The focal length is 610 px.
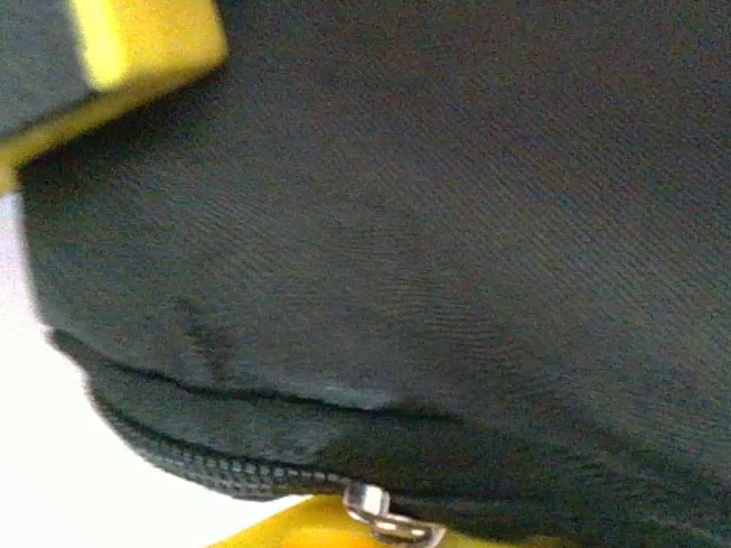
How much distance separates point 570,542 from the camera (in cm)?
6.6

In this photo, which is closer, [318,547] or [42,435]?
[318,547]

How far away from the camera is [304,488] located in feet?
0.255

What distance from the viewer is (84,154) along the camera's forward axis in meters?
0.096

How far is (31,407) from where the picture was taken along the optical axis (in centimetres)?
16.7

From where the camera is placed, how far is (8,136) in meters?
0.071

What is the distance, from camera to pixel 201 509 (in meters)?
0.158

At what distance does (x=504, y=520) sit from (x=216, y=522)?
106 mm

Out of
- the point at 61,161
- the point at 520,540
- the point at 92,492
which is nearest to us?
the point at 520,540

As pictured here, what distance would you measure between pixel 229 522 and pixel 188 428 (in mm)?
85

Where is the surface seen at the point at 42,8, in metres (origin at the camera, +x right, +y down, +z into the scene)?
(-0.037, -0.031, 0.073)

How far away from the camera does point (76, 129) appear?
0.285ft

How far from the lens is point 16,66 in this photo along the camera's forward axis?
0.071m

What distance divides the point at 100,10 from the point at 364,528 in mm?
70

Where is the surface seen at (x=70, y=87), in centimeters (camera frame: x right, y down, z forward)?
(-3.5, -2.2, 7.4)

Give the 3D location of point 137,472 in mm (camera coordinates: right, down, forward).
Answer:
(-59, 51, 161)

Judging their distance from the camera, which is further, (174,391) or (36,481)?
(36,481)

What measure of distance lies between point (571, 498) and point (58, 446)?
5.68 inches

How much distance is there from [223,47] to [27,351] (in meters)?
0.108

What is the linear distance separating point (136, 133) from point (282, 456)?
0.177ft

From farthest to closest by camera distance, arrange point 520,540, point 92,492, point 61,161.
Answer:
point 92,492
point 61,161
point 520,540

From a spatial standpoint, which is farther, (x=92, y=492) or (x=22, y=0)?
(x=92, y=492)

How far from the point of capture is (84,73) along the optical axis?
0.075 metres
